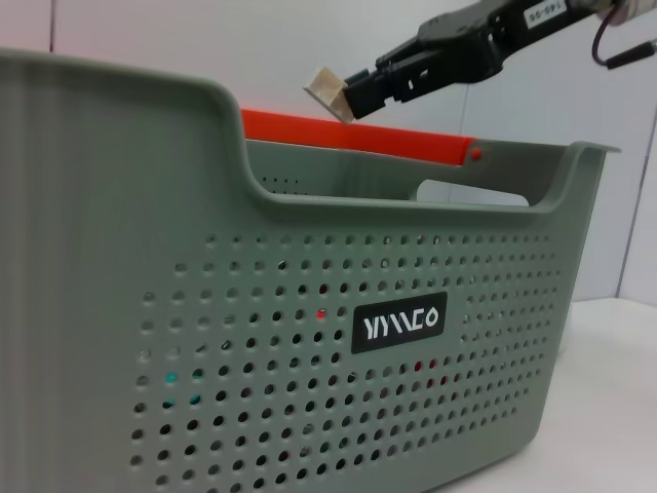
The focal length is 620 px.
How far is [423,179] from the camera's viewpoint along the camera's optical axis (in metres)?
0.515

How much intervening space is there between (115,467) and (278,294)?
0.275ft

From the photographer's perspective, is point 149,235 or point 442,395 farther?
point 442,395

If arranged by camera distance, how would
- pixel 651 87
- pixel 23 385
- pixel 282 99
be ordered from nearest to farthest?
1. pixel 23 385
2. pixel 282 99
3. pixel 651 87

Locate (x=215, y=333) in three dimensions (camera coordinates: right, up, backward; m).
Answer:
(-0.040, -0.030, -0.231)

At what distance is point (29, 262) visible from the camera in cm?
19.4

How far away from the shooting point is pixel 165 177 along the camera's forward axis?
0.677 feet

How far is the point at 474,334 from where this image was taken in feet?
1.050

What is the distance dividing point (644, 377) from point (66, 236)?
1.794 feet

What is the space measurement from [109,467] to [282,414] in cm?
6.9

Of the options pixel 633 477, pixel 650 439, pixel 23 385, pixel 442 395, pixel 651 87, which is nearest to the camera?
pixel 23 385

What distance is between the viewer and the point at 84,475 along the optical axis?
0.707 feet

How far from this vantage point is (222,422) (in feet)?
0.805

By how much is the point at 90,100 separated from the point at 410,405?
0.649 feet

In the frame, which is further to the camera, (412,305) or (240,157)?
(412,305)

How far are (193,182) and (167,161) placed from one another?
0.011 metres

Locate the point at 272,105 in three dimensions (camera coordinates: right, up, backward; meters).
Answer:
(-0.042, 0.122, -0.524)

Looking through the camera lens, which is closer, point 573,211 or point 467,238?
point 467,238

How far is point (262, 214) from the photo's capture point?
0.748ft

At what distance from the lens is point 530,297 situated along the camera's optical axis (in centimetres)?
34.6

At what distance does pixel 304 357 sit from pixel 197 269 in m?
0.063

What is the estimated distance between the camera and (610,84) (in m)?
0.775

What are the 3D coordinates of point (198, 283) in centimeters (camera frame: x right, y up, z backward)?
(-4.4, -1.2, -22.3)
